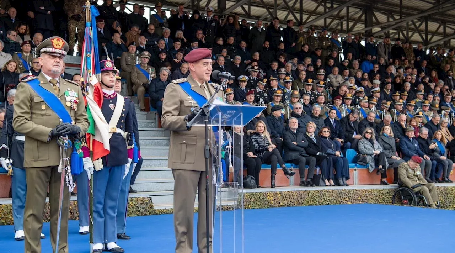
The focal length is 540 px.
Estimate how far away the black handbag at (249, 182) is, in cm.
907.8
